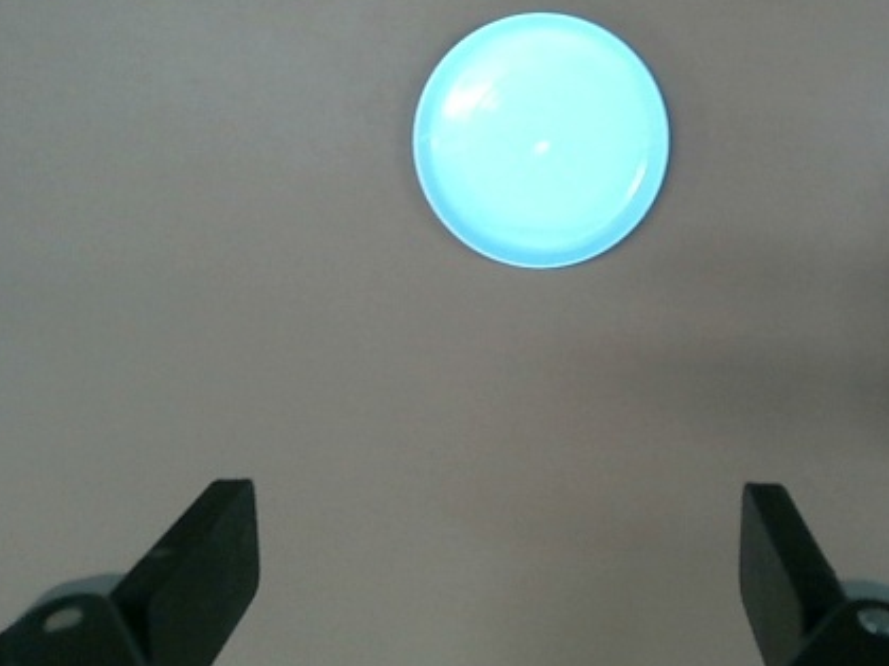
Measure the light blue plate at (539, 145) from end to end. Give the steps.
Physical size ≈ 18.5 cm
Edges: (541, 13), (541, 266)
Size in pixels = 266 - 13 = 253 px
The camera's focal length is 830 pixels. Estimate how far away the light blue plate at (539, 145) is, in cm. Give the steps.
Distance = focal length * physical size / size in pixels = 830 * 18.5 / 253 = 60.7 cm
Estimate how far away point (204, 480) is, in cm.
64.3
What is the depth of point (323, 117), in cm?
62.0
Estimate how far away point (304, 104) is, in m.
0.619
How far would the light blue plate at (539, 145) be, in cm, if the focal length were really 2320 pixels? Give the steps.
Distance = focal length * physical size / size in pixels = 2320 * 18.5 / 253 = 169.6 cm
